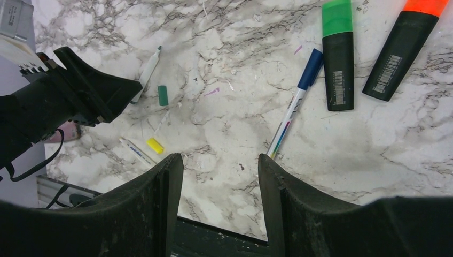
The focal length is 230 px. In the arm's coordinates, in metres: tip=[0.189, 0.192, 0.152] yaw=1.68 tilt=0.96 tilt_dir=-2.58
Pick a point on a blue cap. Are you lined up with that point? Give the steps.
Blue cap: at (315, 62)
Where the gripper would land, going straight down: (288, 141)
Error right in the picture ≈ 0.032 m
Error up in the picture ≈ 0.082 m
Picture right, in the arm's axes = (cos(yaw), sin(yaw)) = (cos(1.68), sin(1.68)) = (-0.109, 0.994)
Picture up, in the arm's axes = (-sin(yaw), cos(yaw)) = (-0.994, -0.109)
Move = error right × picture right + error up × picture up = 0.032 × (-0.109, 0.994) + 0.082 × (-0.994, -0.109) = (-0.085, 0.023) m
Target = tip + move = (0.189, 0.192) + (-0.085, 0.023) = (0.104, 0.215) m
Distance to move = √((-0.085)² + 0.023²) = 0.088 m
Lined up (within 0.02 m)? 0.088 ≥ 0.02, so no
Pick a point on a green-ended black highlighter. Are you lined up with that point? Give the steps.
Green-ended black highlighter: at (337, 10)
Where the gripper would land, going straight down: (288, 141)
Error right in the picture ≈ 0.053 m
Error up in the picture ≈ 0.128 m
Picture right, in the arm's axes = (cos(yaw), sin(yaw)) = (cos(1.68), sin(1.68)) = (-0.109, 0.994)
Picture up, in the arm's axes = (-sin(yaw), cos(yaw)) = (-0.994, -0.109)
Move = error right × picture right + error up × picture up = 0.053 × (-0.109, 0.994) + 0.128 × (-0.994, -0.109) = (-0.133, 0.039) m
Target = tip + move = (0.189, 0.192) + (-0.133, 0.039) = (0.056, 0.231) m
Distance to move = √((-0.133)² + 0.039²) = 0.139 m
Lined up (within 0.02 m)? 0.139 ≥ 0.02, so no
